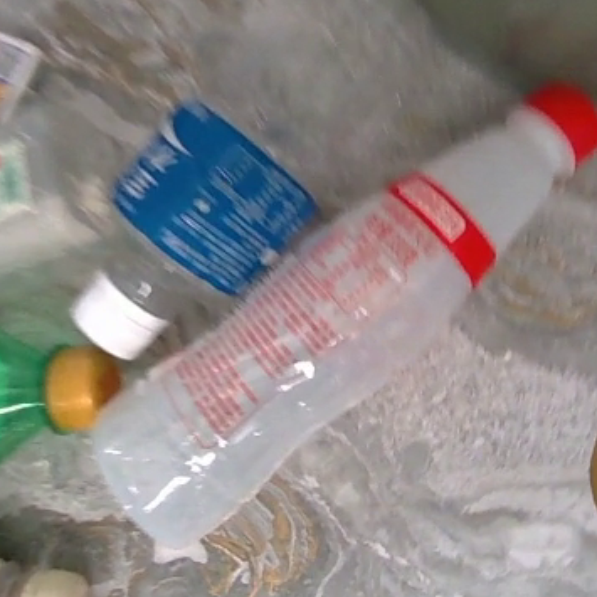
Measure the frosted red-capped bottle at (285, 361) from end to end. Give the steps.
Actual size ≈ 20.4 cm
Endpoints: (123, 504), (587, 97)
Apparent size = sqrt((587 - 123)^2 + (504 - 97)^2) = 617 px
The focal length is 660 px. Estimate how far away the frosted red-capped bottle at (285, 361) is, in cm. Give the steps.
Distance from the camera = focal length * actual size / apparent size = 660 * 20.4 / 617 = 21.8 cm
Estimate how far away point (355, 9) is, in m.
0.285
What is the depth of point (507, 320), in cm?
24.5
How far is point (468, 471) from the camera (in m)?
0.237
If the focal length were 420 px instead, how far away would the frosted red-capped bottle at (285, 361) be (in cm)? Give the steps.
Distance from the camera = focal length * actual size / apparent size = 420 * 20.4 / 617 = 13.9 cm
